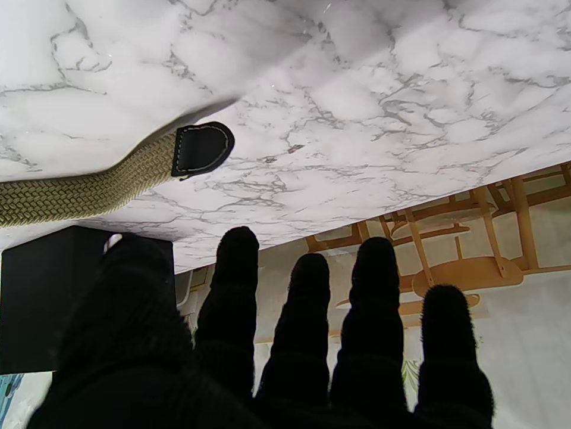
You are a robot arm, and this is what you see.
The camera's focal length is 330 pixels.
Q: For the black box near (47,298) and the braided belt near (62,193), how much farther from the camera is the first, in cm? Just the number.
A: 10.0
Q: Depth of the surface at (233,118) from the viewer, in cm? Just the number.
A: 20.3
Q: Which of the two, the surface at (85,85) or the surface at (184,145), is further from the camera?
A: surface at (184,145)
Q: The braided belt near (62,193) is how far from the black box near (47,298), in cm? Just the number.
A: 17.0
Q: In terms of distance from the camera, does the surface at (369,33) exceed the surface at (427,195)?
A: nope
Q: How much extra depth does the surface at (510,407) have over the surface at (50,329), in cm? Just the number.
A: 16.1
Q: Quick check: how far is the surface at (369,33) from the surface at (184,145), in cm? Just the number.
A: 11.8
Q: I want to know how far the surface at (50,329) is from the surface at (233,118). In cm, please. Just the number.
A: 30.6
